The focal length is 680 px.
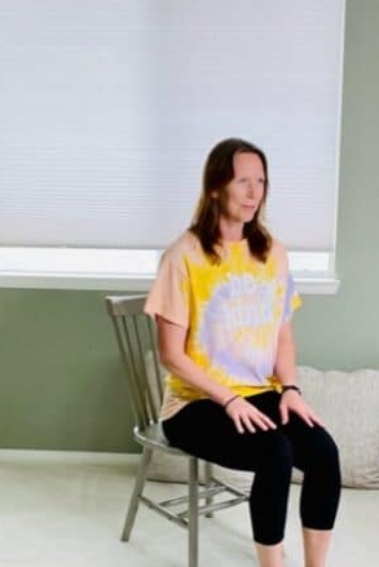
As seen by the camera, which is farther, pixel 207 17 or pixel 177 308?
pixel 207 17

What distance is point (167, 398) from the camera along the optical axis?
2058 mm

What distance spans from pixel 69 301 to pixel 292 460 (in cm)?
129

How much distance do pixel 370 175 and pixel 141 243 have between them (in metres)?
0.92

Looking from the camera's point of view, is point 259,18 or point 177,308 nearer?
point 177,308

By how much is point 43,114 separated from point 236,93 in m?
0.75

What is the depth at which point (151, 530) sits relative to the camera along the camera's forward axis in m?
2.30

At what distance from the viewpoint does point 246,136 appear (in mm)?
2627

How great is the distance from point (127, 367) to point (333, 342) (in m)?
0.93

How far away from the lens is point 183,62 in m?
2.60

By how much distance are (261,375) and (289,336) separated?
17 cm

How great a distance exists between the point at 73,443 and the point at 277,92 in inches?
64.4

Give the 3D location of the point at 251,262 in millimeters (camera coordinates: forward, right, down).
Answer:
(2011, 182, -60)

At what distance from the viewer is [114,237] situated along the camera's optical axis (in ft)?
8.93

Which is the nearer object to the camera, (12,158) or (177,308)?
(177,308)

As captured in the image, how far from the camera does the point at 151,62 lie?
2.61 m

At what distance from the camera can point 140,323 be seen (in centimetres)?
273

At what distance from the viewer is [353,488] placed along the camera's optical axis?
2.59 metres

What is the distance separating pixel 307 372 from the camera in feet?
8.63

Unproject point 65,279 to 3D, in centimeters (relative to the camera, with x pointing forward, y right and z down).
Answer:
(275, -50, -2)

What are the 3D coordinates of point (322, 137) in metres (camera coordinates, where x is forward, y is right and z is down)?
(2.61, 0.50, -0.55)
